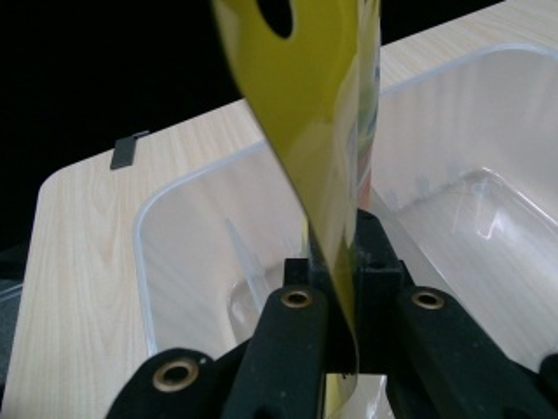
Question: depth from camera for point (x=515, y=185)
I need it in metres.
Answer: Estimated at 0.249 metres.

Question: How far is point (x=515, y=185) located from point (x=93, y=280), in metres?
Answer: Roughly 0.310 metres.

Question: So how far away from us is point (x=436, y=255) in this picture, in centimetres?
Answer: Depth: 23.5 centimetres.

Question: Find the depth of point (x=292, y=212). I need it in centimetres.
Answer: Close to 23.8 centimetres.

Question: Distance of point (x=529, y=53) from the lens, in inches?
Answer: Depth: 7.9 inches.

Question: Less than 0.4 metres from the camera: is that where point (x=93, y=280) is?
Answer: Yes.

